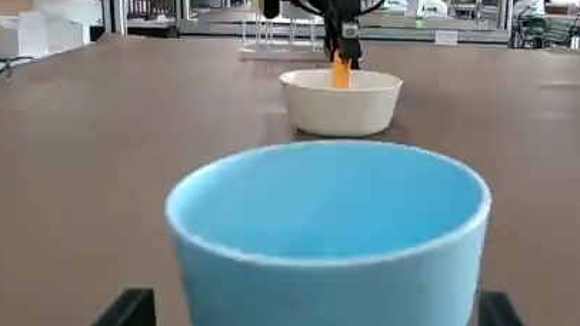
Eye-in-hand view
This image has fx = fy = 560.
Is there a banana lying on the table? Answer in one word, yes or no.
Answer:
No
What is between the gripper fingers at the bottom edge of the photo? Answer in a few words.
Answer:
A light blue cup or bowl
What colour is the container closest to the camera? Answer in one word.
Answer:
Blue
What lateral offset separates the spot near <327, 296> from the gripper's fingertips, in cm?
Answer:
The left/right displacement of the spot near <327, 296> relative to the tool tip is 0.5 cm right.
